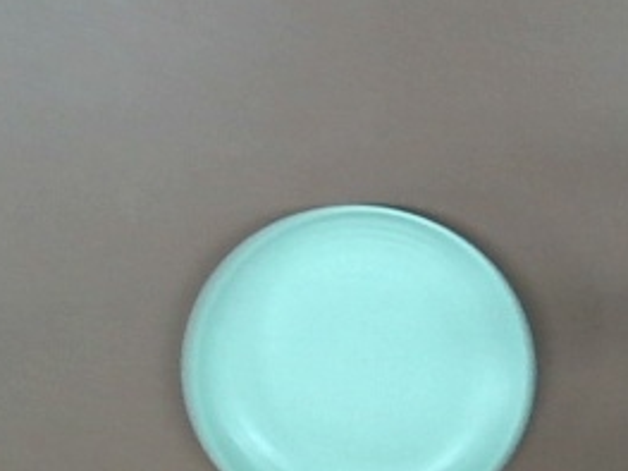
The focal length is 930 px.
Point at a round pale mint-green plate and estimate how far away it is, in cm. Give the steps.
Position in the image: (359, 369)
Endpoints: (182, 370), (533, 370)
Size in pixels = 533 − 182 = 351 px
Real size ≈ 20.3 cm
Depth = focal length × real size ÷ size in pixels = 930 × 20.3 ÷ 351 = 53.8 cm
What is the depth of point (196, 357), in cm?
53.7
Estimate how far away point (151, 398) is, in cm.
56.4
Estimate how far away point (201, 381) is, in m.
0.542
